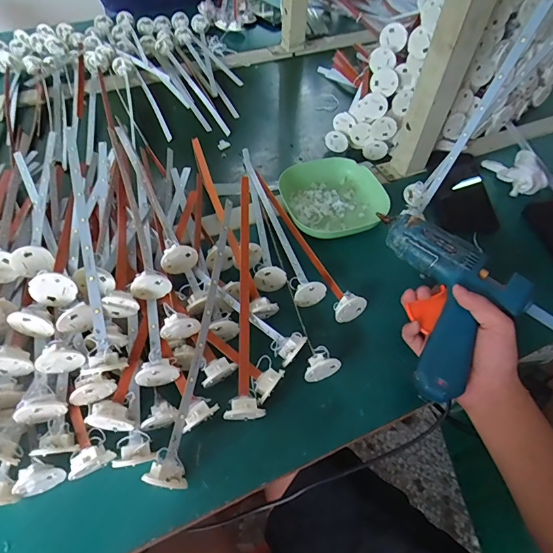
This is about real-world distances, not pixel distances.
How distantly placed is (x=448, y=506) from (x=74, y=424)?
3.380 ft

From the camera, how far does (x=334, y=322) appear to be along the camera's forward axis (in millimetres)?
454

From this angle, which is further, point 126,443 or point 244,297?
point 244,297

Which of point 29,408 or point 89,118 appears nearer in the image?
point 29,408

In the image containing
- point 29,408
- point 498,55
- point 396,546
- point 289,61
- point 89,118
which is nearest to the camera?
point 29,408

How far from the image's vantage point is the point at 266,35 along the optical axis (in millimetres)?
955

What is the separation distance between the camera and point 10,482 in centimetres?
32.8

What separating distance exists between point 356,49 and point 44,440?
85.4cm

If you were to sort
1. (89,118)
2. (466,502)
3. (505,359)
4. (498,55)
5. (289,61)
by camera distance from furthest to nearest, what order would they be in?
1. (466,502)
2. (289,61)
3. (89,118)
4. (498,55)
5. (505,359)

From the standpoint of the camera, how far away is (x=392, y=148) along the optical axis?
65.0 centimetres

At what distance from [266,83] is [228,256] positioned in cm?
50.1

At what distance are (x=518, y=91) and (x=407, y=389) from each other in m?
0.582

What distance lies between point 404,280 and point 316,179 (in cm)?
20.4

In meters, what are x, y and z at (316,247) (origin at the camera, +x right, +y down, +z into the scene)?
(0.052, -0.039, 0.513)

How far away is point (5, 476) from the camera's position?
0.331 metres

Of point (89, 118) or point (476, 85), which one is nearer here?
point (476, 85)

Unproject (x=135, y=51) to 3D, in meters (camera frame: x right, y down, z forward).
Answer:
(-0.293, -0.466, 0.808)

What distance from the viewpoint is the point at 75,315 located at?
36.1 cm

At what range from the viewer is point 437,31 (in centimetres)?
48.8

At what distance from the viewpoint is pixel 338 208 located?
22.13 inches

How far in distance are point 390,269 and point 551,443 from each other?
244mm

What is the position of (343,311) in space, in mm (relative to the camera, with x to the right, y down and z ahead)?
(76, 39, 437)

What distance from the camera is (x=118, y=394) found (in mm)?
360
